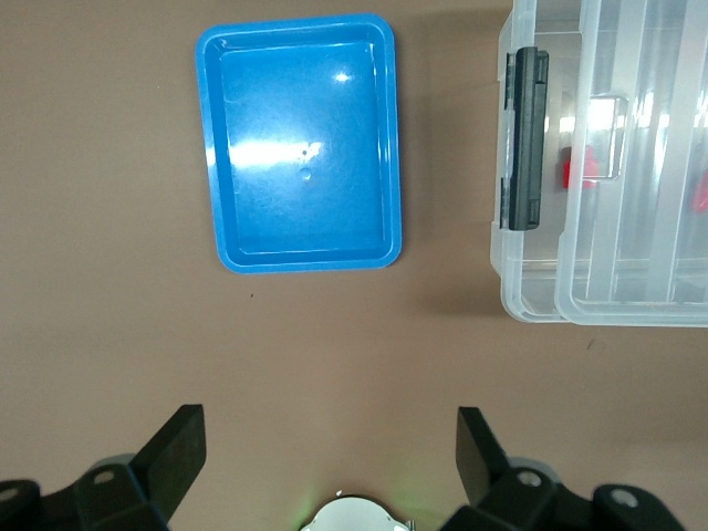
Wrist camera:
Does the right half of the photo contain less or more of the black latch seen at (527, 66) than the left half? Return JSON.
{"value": "more"}
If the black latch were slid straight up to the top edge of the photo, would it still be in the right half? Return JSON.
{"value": "yes"}
